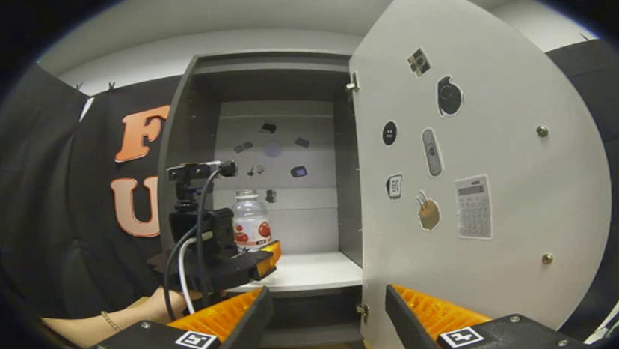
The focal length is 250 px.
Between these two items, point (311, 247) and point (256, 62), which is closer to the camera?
point (256, 62)

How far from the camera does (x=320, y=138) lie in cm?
86.6

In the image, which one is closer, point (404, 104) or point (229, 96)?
point (404, 104)

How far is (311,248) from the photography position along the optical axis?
0.793m

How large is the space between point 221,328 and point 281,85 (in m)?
0.747

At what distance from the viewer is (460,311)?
79mm

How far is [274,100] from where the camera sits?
34.14 inches

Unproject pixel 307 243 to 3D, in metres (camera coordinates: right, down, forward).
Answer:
(-0.008, 0.271, 0.794)

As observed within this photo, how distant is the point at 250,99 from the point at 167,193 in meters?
0.547

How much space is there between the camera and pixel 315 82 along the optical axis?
0.676 metres

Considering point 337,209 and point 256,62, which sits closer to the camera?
point 256,62

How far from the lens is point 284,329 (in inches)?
20.07

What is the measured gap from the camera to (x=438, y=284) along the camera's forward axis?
0.210 meters

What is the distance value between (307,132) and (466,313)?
83.3cm

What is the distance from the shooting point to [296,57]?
0.590 m

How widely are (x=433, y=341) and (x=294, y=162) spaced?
79.4 centimetres

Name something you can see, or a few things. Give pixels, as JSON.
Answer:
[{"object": "bottle", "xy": [251, 222]}]

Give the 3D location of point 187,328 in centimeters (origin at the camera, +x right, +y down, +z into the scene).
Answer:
(-5.8, 7.6, 7.5)
